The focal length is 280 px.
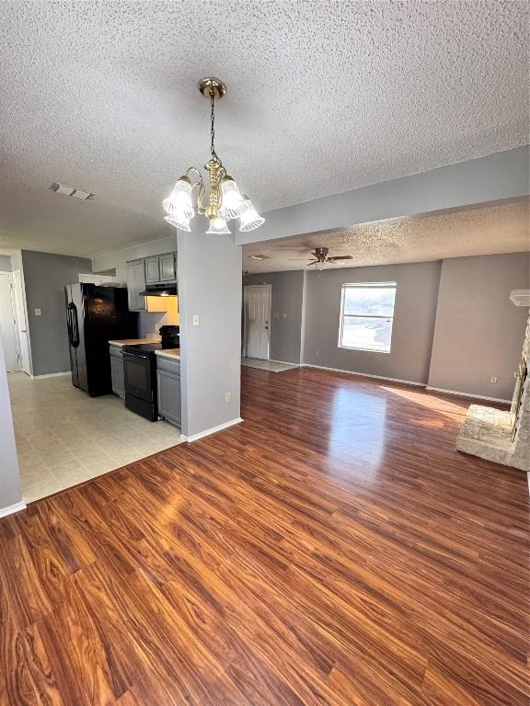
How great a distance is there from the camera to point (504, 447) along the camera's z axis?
283 centimetres

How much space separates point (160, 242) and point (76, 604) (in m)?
3.87

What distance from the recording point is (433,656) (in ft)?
4.01

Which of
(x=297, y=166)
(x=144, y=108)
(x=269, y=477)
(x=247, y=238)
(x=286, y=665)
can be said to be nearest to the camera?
(x=286, y=665)

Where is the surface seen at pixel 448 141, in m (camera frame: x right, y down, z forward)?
(1.08, -1.24, 1.65)

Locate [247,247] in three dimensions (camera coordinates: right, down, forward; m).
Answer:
(-0.25, -1.44, 3.86)

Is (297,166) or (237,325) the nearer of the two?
(297,166)

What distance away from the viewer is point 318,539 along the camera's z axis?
1.85 metres

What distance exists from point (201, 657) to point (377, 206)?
114 inches

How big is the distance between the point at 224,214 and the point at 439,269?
5132 millimetres

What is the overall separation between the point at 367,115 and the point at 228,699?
8.71ft

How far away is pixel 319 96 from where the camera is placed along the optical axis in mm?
1317

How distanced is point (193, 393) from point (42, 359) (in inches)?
177

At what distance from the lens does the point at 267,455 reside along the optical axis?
2885 mm

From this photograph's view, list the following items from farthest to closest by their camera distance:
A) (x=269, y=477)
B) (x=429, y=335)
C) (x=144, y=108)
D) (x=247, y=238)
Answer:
(x=429, y=335), (x=247, y=238), (x=269, y=477), (x=144, y=108)

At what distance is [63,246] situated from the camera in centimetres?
483

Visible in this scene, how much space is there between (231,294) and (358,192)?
168 cm

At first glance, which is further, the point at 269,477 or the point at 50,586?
the point at 269,477

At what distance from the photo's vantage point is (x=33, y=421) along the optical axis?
3.57m

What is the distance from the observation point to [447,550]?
1.79m

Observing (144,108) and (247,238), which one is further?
(247,238)

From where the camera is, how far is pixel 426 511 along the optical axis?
2.13 m

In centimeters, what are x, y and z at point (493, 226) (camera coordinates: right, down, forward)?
(254, -140, 313)
